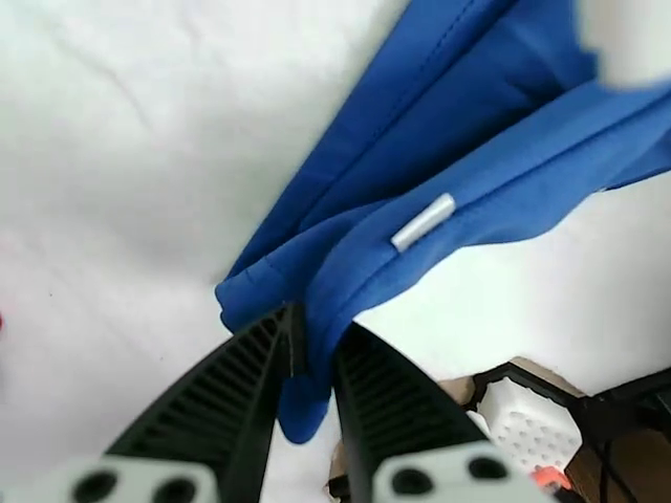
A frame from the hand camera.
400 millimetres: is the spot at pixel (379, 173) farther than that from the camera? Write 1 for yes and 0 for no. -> 0
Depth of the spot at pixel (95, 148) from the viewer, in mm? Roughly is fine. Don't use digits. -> one hundred forty-five millimetres
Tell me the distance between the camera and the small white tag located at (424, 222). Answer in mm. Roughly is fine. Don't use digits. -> one hundred eighteen millimetres
